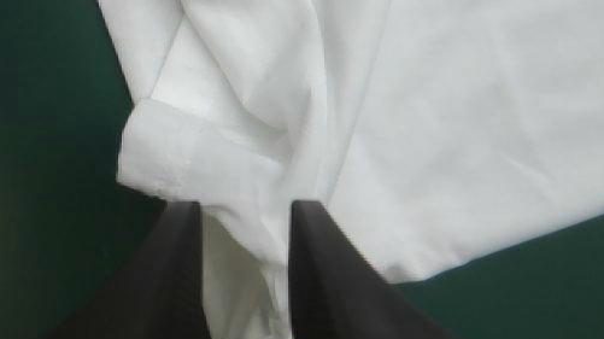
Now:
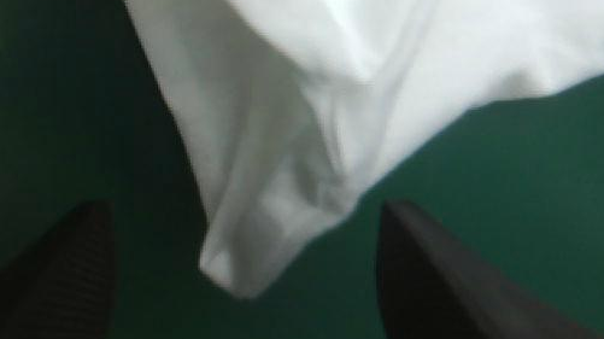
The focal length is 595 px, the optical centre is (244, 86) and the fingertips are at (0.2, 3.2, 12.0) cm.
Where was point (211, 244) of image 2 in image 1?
out of view
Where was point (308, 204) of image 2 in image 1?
[266, 333]
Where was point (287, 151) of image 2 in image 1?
[257, 306]
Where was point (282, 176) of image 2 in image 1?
[254, 319]
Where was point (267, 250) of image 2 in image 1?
out of view
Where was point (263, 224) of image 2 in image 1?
out of view
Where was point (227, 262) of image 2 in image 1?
out of view
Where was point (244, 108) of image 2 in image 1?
[238, 287]
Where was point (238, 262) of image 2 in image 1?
out of view
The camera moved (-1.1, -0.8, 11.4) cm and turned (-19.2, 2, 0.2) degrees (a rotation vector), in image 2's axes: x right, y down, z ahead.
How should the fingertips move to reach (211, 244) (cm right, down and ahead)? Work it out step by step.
Same point in image 1: out of view, so can't triangulate
Depth: about 12.6 cm
Right of the camera = (x - centre x) * depth / focal length = (211 - 244) * 12.6 / 595 = -0.7 cm
Down from the camera = (y - centre y) * depth / focal length = (244 - 86) * 12.6 / 595 = 3.3 cm
From the fingertips = (right, down, depth) - fingertips = (-0.7, 3.3, 12.6) - (0.2, 3.2, 12.0) = (-0.9, 0.1, 0.6) cm
Would the fingertips close on that exact spot? maybe
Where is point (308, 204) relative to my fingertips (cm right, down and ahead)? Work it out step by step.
Same point in image 1: (266, 333)
Lens distortion: small
Corrected for the turn = (266, 333) rotated by (19.2, -2, -0.2) degrees = (245, 121)
Disparity in y = 121 - 204 = -83 px
Pixels from centre = 121 - 86 = 35 px
Depth = (focal length * move down - pixels from centre * move ahead) / disparity = (595 * (-0.8) - 35 * 11.4) / (-83) = (-476 - 399) / (-83) = -875 / (-83) = 10.5 cm
Right of the camera = (x - centre x) * depth / focal length = (308 - 244) * 10.5 / 595 = 1.1 cm
Down from the camera = (y - centre y) * depth / focal length = (204 - 86) * 10.5 / 595 = 2.1 cm
From the fingertips = (right, down, depth) - fingertips = (1.1, 2.1, 10.5) - (0.2, 3.2, 12.0) = (0.9, -1.1, -1.5) cm
Would the fingertips close on that exact spot? maybe
